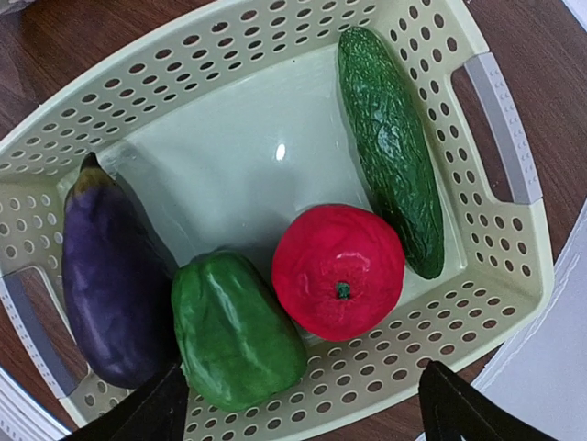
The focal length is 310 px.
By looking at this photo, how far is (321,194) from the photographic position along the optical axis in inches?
7.92

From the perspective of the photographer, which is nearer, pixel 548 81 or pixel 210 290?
pixel 210 290

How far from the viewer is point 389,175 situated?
6.57 inches

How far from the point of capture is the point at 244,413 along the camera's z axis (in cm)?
15.9

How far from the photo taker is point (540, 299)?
0.133 m

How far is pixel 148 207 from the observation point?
0.195m

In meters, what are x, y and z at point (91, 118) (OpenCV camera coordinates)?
(-0.115, -0.055, 0.140)

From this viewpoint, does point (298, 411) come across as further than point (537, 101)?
No

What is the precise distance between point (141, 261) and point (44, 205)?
0.097 metres

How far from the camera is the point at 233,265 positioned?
15.6 centimetres

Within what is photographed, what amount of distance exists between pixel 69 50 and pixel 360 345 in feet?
1.039

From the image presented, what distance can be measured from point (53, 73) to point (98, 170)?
0.125 m

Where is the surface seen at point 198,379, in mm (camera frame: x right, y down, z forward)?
(-52, 84, 142)

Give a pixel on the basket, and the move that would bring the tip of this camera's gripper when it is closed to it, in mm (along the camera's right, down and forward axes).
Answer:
[229,55], offset (-39, -144, 61)

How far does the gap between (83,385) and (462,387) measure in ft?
0.658

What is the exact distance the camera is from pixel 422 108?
0.188 metres

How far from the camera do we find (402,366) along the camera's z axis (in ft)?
0.494

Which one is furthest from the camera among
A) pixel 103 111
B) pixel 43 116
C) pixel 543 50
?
pixel 543 50
